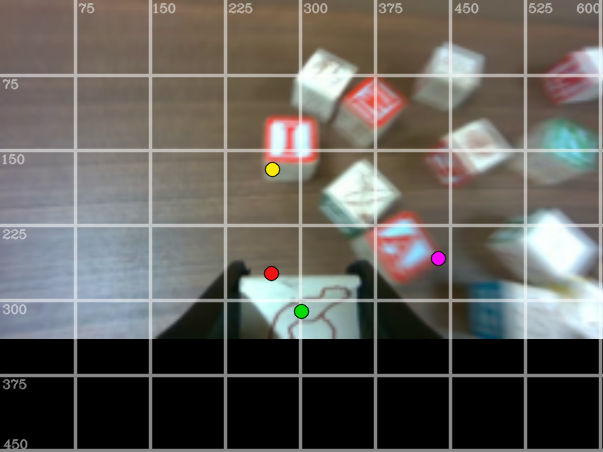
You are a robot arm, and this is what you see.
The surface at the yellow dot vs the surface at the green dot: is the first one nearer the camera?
Nope.
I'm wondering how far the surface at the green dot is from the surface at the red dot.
Approx. 4.3 inches.
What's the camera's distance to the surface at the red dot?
Approx. 7.2 inches.
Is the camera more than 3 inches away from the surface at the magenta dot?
Yep.
